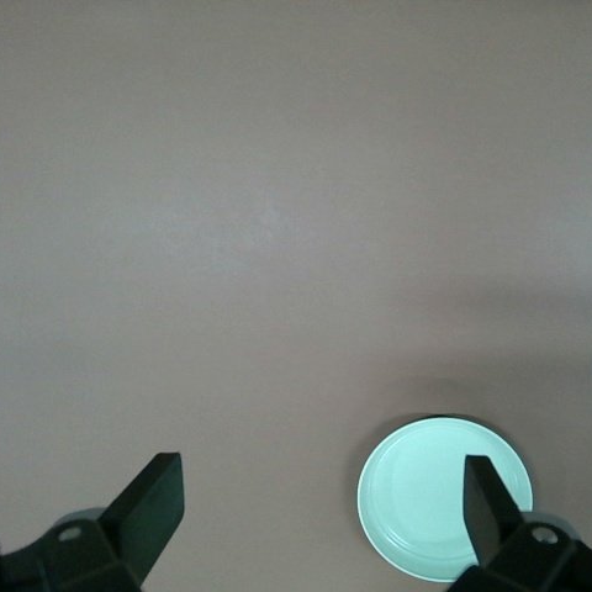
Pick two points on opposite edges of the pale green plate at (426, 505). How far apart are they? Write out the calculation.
Real span ≈ 18.8 cm
Edge pixels: (379, 553), (496, 435)
Span in the image = sqrt((496 - 379)^2 + (553 - 435)^2) = 166 px
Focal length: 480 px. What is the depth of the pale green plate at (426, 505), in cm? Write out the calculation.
Distance from the camera = focal length * real span / span in the image = 480 * 18.8 / 166 = 54.4 cm
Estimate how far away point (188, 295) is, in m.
0.543
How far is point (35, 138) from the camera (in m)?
0.537
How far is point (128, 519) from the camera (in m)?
0.111
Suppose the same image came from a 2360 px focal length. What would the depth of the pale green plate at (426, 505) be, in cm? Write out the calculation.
Distance from the camera = focal length * real span / span in the image = 2360 * 18.8 / 166 = 267.3 cm
